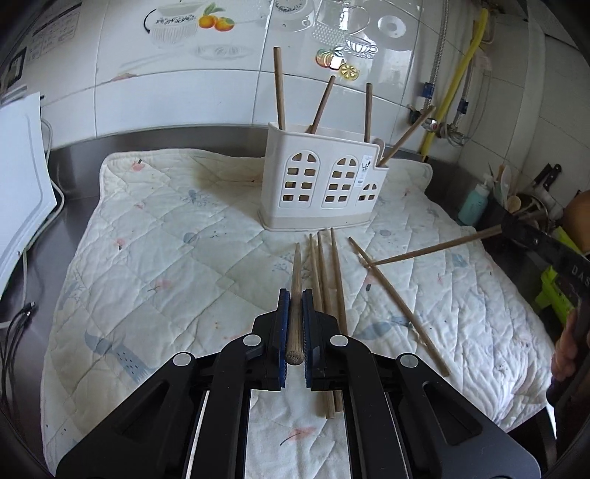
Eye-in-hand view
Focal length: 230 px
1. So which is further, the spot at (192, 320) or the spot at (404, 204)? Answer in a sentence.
It's the spot at (404, 204).
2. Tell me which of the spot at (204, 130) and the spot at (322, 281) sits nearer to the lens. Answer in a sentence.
It looks like the spot at (322, 281) is nearer.
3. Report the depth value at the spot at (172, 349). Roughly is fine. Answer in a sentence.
It's 0.16 m away.
